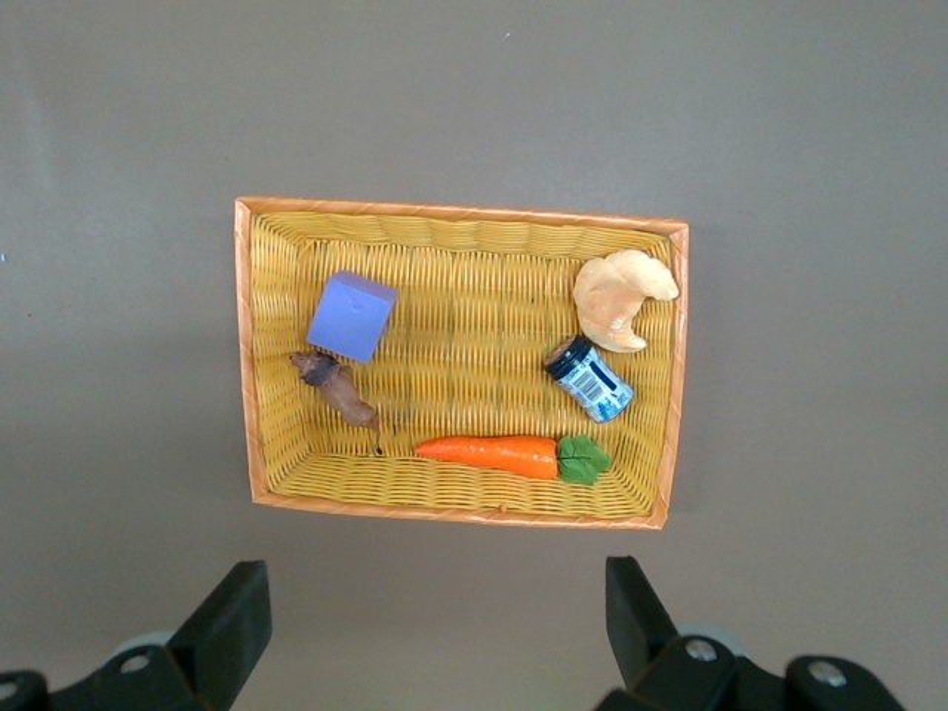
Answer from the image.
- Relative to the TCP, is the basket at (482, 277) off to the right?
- Yes
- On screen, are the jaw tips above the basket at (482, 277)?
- No
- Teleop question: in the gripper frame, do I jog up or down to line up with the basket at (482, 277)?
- Up
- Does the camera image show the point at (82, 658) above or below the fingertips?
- Below
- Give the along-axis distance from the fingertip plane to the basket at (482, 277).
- ~405 mm
